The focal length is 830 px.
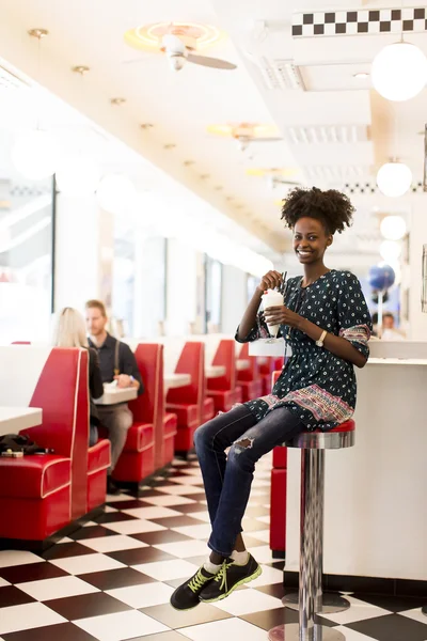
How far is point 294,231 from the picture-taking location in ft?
10.2

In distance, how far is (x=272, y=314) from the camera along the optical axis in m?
2.85

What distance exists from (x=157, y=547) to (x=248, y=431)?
1.93 meters

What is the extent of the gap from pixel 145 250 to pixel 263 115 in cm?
621

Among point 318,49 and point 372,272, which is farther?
point 372,272

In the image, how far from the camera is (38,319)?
8336 mm

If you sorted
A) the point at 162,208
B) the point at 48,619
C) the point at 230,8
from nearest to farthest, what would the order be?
the point at 48,619
the point at 230,8
the point at 162,208

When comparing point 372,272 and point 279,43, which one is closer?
point 279,43

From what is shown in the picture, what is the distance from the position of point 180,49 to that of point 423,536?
10.8 ft

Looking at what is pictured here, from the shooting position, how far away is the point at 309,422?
284cm

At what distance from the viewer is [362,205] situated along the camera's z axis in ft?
35.0

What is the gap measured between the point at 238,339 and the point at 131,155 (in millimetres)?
5269

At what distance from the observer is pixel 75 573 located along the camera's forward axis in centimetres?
397

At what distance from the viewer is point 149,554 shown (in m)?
4.36

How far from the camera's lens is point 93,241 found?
877 centimetres

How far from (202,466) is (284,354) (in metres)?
0.60

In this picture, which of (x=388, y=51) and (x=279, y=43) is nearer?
(x=388, y=51)

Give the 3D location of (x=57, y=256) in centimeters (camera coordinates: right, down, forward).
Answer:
(-165, -67, 877)

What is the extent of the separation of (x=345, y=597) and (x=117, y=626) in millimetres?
1056

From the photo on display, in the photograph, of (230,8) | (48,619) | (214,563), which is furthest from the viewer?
(230,8)

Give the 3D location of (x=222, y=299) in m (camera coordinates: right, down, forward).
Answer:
(0.23, -0.52, 20.86)

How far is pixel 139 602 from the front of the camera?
11.6 ft

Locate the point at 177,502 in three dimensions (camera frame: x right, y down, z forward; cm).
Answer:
(-25, 126, 576)
